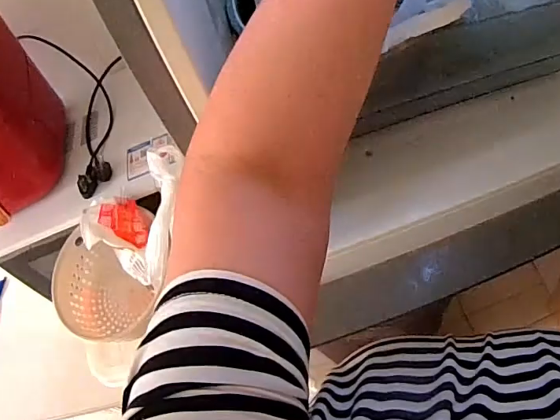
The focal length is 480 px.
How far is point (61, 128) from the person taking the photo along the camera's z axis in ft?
2.589

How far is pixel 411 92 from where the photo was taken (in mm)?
498

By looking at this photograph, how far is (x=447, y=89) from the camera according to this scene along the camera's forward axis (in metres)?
0.510

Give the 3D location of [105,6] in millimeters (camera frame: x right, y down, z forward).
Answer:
(-105, -108, 245)

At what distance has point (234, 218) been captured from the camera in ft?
0.855

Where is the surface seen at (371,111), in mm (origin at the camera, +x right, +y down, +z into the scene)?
(98, -106, 507)

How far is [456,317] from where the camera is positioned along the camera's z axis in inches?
54.60

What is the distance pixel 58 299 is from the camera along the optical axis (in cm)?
66.4

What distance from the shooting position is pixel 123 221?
659mm

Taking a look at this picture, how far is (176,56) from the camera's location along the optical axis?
0.932 feet

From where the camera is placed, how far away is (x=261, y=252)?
0.833 ft
